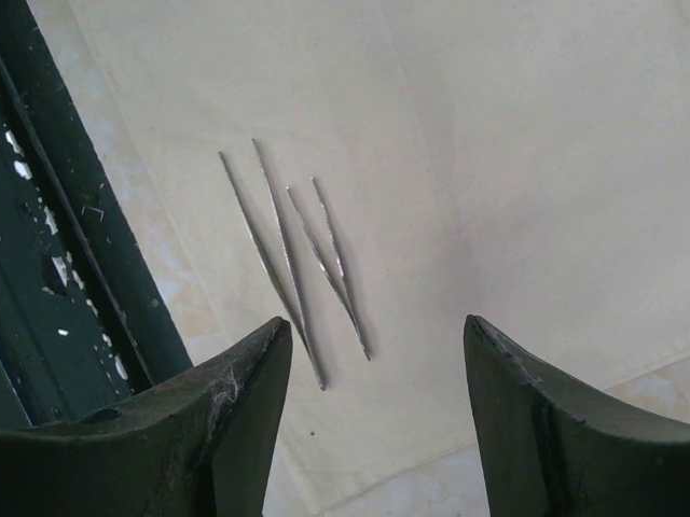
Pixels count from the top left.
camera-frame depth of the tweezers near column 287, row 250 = 25.7 cm.
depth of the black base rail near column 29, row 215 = 28.1 cm.
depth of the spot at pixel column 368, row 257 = 25.2 cm.
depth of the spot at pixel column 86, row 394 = 28.4 cm.
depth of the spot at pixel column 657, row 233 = 22.6 cm.
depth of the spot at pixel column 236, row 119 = 25.7 cm.
